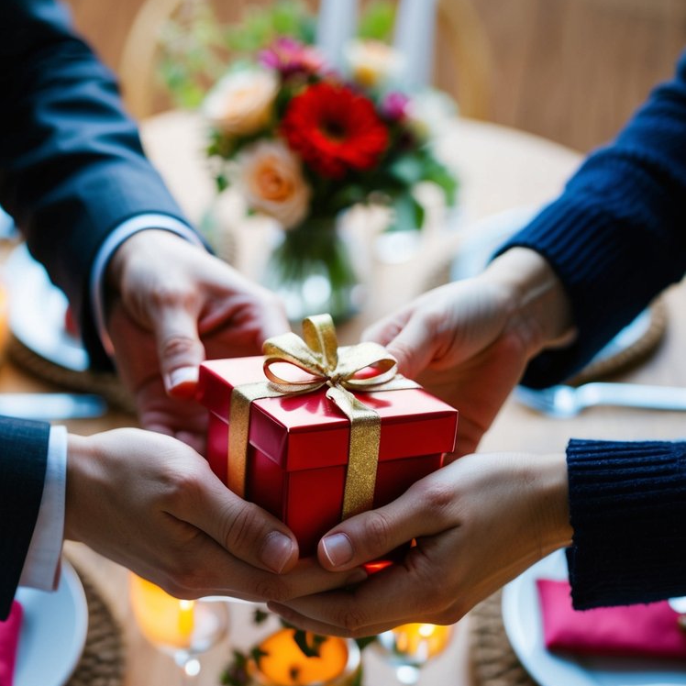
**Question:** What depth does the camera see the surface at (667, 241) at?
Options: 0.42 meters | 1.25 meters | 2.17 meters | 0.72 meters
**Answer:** 1.25 meters

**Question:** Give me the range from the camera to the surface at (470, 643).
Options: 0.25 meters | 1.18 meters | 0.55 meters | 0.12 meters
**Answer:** 1.18 meters

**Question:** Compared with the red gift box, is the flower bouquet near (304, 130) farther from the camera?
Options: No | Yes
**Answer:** Yes

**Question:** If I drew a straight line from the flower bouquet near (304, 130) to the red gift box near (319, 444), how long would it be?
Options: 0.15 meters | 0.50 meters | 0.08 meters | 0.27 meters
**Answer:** 0.50 meters

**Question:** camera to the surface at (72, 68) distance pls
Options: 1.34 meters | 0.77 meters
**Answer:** 1.34 meters

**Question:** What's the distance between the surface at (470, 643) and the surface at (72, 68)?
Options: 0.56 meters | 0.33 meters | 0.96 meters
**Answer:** 0.56 meters

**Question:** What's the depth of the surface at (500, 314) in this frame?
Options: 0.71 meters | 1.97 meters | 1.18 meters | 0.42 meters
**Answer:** 1.18 meters

